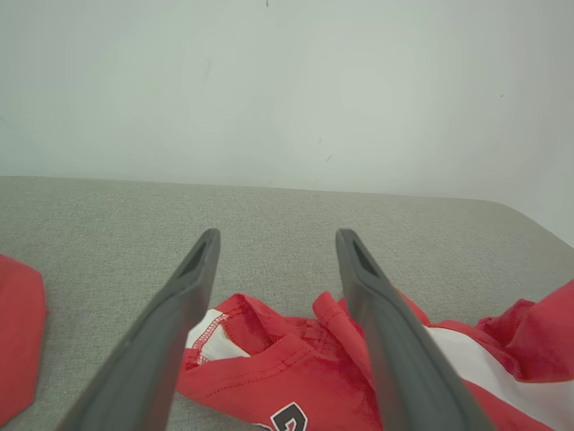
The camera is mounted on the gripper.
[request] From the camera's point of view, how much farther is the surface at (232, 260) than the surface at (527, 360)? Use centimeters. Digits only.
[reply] 7.6
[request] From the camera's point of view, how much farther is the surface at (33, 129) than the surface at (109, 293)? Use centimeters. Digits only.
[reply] 21.4
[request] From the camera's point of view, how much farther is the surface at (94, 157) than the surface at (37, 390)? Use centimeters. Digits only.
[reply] 32.4
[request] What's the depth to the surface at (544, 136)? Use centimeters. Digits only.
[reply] 76.6
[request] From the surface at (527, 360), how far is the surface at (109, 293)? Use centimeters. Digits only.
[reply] 30.2
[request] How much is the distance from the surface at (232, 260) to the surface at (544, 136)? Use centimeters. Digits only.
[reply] 90.9
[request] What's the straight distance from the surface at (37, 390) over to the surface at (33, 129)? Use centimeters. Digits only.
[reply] 44.6
